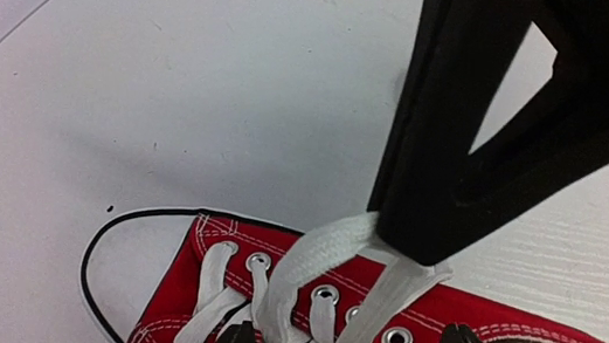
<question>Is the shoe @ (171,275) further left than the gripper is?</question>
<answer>Yes</answer>
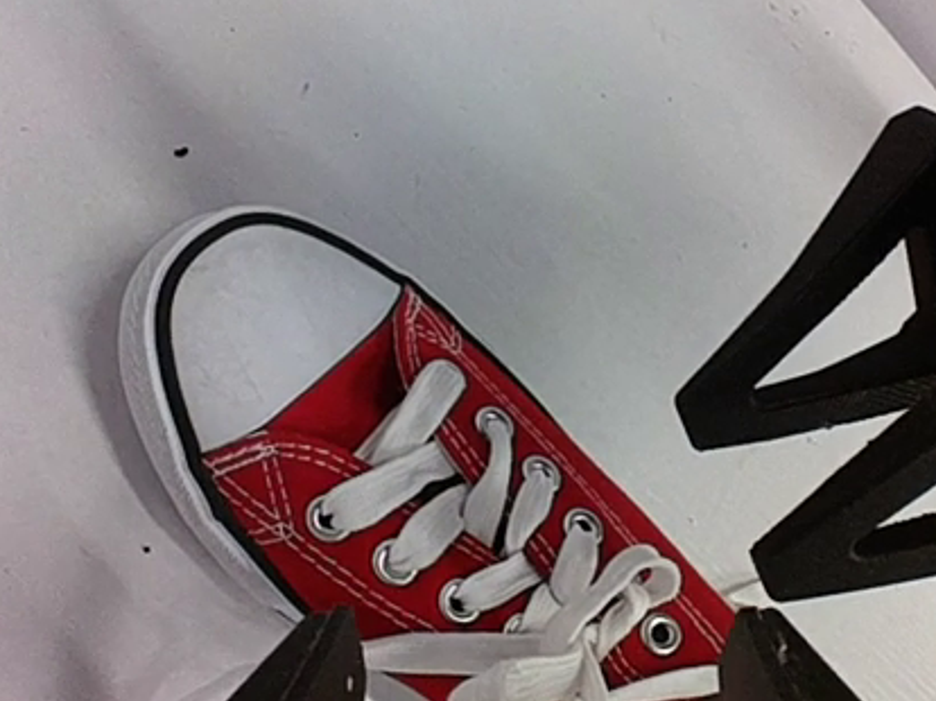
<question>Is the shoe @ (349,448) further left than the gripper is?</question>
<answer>Yes</answer>
